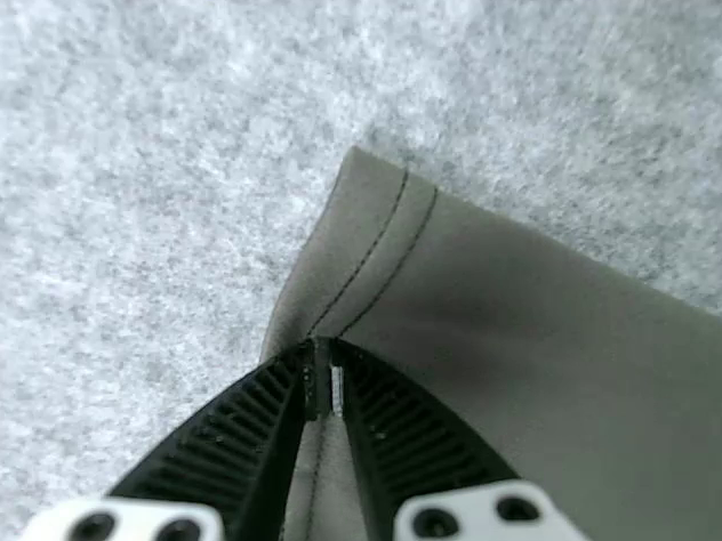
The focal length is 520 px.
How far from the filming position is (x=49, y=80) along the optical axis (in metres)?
0.10

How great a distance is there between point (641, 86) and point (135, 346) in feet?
0.40

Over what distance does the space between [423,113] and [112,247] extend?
0.07m

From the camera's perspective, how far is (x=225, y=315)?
0.12 metres

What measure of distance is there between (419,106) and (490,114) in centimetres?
1.4

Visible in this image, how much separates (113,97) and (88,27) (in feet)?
0.04

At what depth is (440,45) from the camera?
99 mm

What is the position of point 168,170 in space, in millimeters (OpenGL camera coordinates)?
(-40, 21, -106)

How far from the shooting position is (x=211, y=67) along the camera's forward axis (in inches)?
3.90

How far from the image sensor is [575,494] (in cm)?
13.9

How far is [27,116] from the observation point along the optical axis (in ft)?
0.33

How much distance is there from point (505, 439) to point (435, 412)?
0.158ft

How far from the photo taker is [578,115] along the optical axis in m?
0.10

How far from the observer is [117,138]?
10.3 centimetres

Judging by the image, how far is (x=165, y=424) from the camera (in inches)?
5.05

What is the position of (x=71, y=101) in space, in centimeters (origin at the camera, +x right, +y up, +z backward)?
(-5.7, 3.3, -10.0)

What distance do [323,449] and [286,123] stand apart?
7.8 cm

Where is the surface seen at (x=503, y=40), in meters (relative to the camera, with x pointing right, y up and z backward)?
(0.027, 0.043, -0.099)
